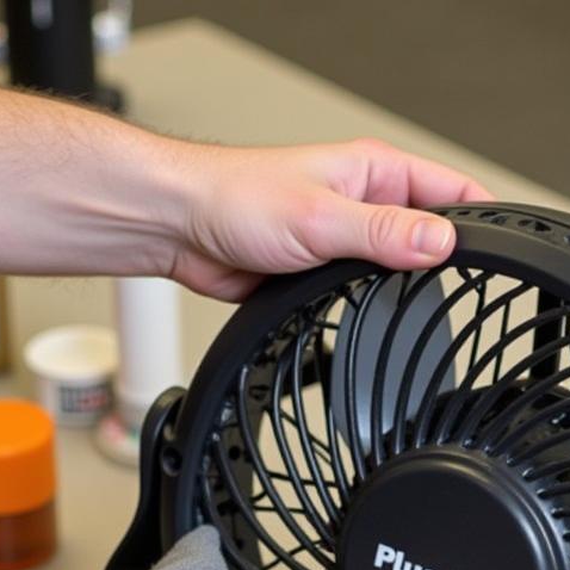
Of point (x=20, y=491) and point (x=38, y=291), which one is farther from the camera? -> point (x=38, y=291)
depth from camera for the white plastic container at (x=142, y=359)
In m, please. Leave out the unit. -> 1.63
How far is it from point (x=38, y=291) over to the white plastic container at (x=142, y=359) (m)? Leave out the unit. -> 0.23
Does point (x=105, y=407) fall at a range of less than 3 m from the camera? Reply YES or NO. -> YES.
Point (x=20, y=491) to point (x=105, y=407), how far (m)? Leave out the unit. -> 0.16
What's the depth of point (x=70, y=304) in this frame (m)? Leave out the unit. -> 1.82
